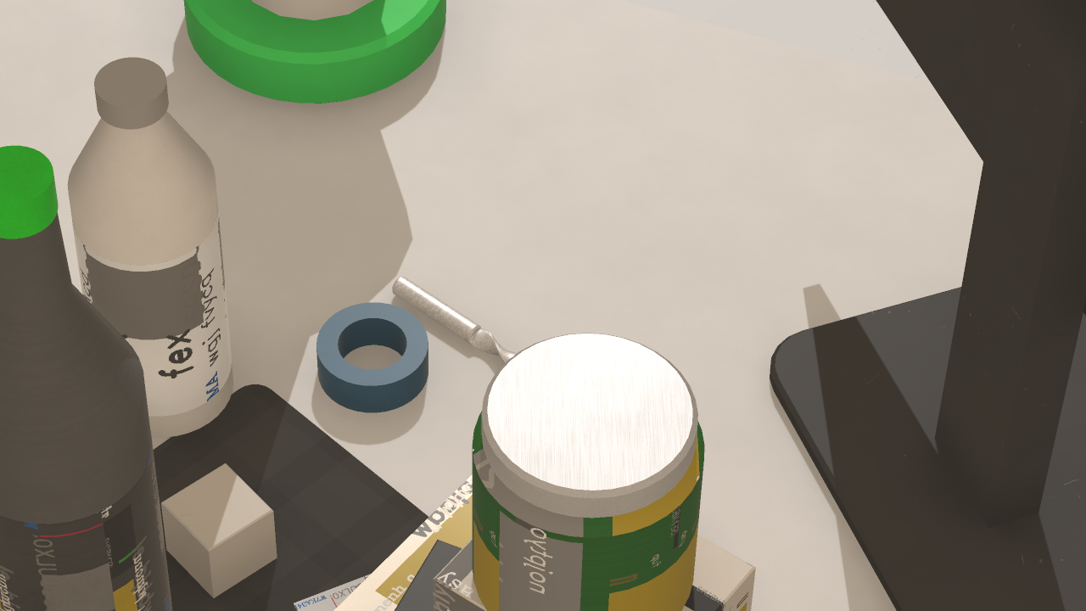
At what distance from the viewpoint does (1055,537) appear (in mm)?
1343

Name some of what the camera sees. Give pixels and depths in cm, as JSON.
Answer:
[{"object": "cube", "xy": [219, 529], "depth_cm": 130.5}]

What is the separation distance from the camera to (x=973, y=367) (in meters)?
1.315

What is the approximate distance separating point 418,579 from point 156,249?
0.185 metres

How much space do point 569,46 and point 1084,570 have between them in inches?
16.18

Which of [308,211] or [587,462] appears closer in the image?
[587,462]

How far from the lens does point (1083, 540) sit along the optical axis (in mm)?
1342

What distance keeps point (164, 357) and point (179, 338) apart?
0.013 m

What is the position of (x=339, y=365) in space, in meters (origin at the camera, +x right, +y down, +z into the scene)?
(-0.093, 0.027, 1.392)

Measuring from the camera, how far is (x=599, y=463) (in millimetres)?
1073

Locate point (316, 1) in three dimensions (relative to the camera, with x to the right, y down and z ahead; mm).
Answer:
(-114, -152, 1517)

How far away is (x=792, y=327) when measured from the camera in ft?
4.719

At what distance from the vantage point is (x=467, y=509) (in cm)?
130.9

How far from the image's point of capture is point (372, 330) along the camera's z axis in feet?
4.654

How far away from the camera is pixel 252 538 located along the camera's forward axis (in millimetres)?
1315

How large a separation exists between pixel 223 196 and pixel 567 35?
20.8cm

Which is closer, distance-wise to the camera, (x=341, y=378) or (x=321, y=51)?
(x=341, y=378)

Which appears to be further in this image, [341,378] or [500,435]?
[341,378]
